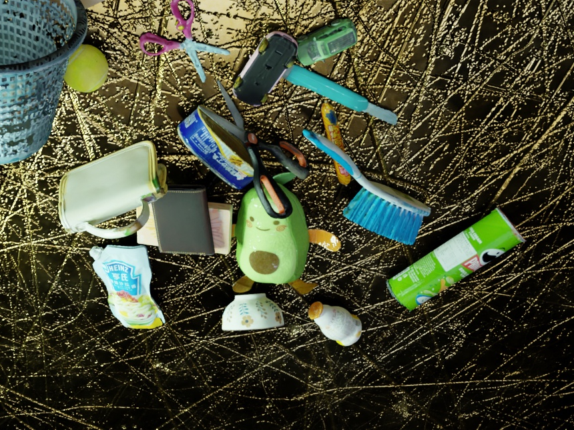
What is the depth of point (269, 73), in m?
0.865
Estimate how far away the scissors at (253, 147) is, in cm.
91.1
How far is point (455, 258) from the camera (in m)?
1.053
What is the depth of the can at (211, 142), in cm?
93.1
